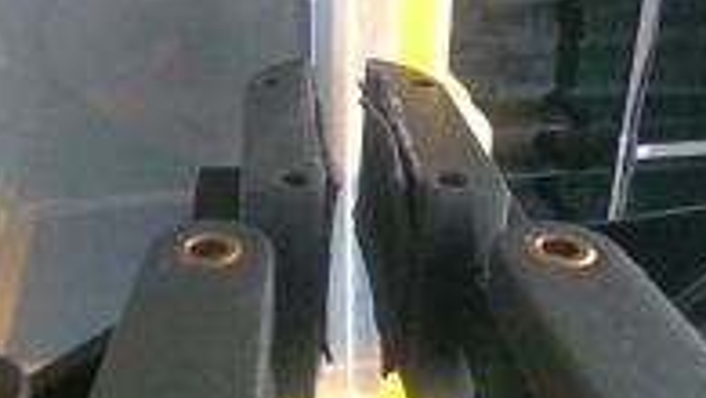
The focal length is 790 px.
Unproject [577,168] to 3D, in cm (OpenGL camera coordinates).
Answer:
(60.3, 8.9, -221.3)

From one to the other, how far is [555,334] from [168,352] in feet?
0.10

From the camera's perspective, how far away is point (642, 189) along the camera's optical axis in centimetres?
218.1

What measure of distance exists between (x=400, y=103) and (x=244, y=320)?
4.1 cm

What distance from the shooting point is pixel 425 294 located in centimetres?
8.9

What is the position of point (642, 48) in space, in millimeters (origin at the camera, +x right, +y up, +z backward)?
(734, 388, -2059)

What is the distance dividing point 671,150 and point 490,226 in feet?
7.29

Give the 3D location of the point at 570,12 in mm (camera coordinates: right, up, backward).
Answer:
(545, 474, -2010)

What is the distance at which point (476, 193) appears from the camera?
0.09 m

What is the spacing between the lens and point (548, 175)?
7.248 feet

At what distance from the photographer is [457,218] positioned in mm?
86

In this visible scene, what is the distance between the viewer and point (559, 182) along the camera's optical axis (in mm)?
2217

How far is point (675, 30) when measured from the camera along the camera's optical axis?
2.08 meters

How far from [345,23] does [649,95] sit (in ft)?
7.28

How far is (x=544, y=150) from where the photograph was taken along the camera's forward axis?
86.20 inches

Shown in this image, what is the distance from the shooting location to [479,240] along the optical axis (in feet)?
0.29
